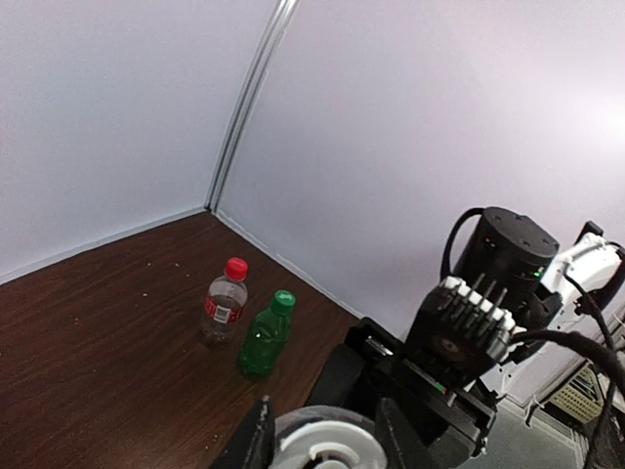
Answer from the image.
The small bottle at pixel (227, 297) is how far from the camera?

The image puts the small bottle at pixel (227, 297) at a depth of 463 millimetres.

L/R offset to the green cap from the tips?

Measured left/right from the fingertips, the green cap sits 54 millimetres to the left.

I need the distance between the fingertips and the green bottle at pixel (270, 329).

The green bottle at pixel (270, 329) is located 362 millimetres from the end effector's fingertips.

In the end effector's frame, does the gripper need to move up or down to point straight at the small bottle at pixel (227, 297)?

For pointing at the small bottle at pixel (227, 297), the required vertical shift in gripper coordinates is down.

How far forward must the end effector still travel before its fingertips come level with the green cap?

In the gripper's forward direction, the gap from the tips to the green cap measures 293 millimetres.

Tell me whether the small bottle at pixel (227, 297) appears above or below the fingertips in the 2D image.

In the 2D image, the small bottle at pixel (227, 297) is above the fingertips.

